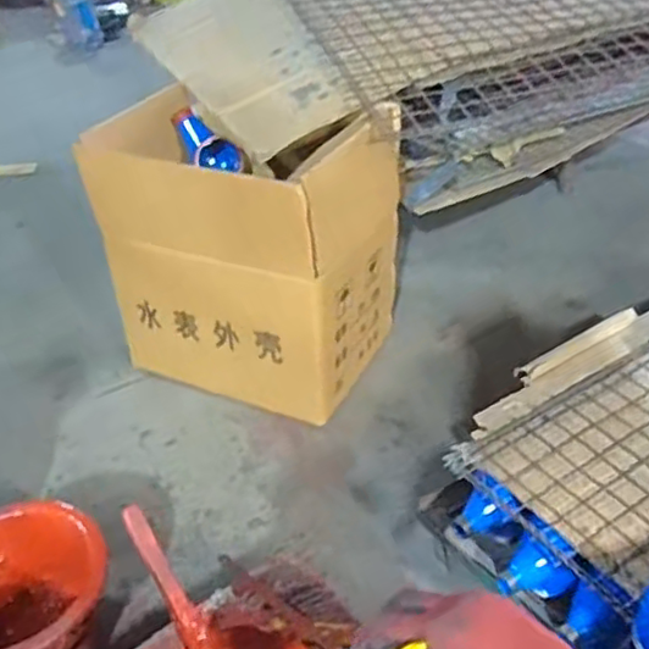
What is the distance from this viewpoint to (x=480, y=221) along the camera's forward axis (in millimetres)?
1835

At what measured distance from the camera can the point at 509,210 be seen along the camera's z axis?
1873mm

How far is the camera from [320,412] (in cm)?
124.5

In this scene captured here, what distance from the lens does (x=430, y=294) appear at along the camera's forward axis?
175.1 cm

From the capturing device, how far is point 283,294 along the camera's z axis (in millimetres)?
1125

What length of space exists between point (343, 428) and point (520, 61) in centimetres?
67.9

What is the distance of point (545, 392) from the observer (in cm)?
97.8

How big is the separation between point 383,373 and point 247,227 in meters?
0.460

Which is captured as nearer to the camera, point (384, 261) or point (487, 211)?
point (384, 261)

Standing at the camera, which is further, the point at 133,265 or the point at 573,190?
the point at 573,190

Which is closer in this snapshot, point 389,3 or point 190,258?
point 190,258

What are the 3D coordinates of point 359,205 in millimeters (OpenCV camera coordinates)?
(54, -184, 1156)

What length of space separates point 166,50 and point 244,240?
1.715 feet

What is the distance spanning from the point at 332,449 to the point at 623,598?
0.576 m

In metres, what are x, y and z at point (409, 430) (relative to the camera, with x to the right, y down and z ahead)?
(0.142, 0.177, 1.241)

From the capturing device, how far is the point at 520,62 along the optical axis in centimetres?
124.3

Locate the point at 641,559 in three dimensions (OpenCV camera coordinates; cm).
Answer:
(32.8, 24.3, 77.1)

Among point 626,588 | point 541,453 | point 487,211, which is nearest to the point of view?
point 626,588

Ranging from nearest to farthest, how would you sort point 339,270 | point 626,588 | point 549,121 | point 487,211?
point 626,588 → point 339,270 → point 549,121 → point 487,211

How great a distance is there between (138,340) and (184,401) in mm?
150

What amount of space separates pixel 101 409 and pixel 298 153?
1.977ft

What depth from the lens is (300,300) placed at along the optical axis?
1116mm

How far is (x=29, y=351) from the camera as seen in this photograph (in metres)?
1.558
